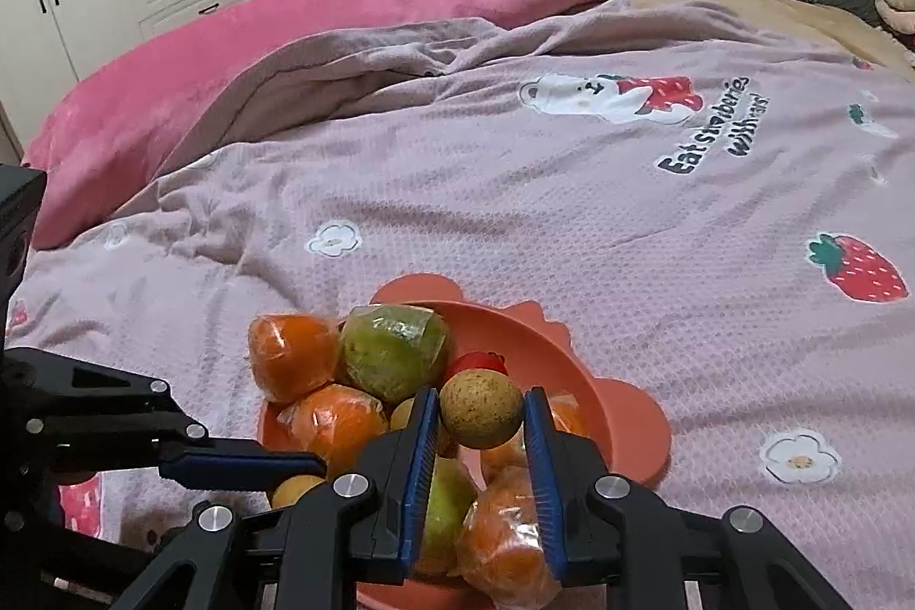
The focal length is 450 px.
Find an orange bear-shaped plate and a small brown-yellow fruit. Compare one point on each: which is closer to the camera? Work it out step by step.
Orange bear-shaped plate: pixel (629, 427), depth ≈ 15.3 cm
Small brown-yellow fruit: pixel (478, 401), depth ≈ 11.3 cm
Compare the depths: 11.3 < 15.3
Closer: small brown-yellow fruit
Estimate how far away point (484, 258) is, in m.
0.238
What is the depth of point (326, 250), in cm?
25.1
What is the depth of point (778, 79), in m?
0.402
